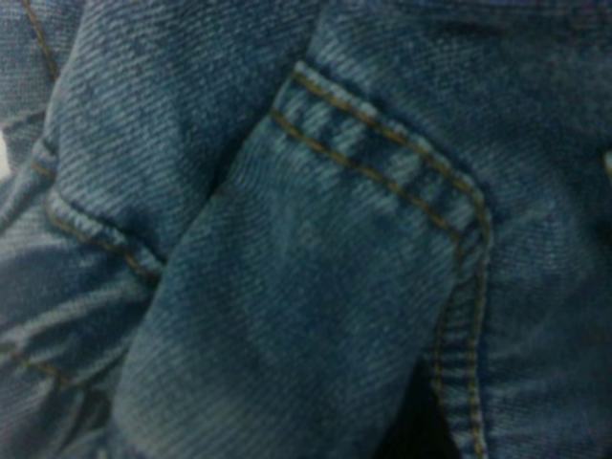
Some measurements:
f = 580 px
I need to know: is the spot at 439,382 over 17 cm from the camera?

Nope

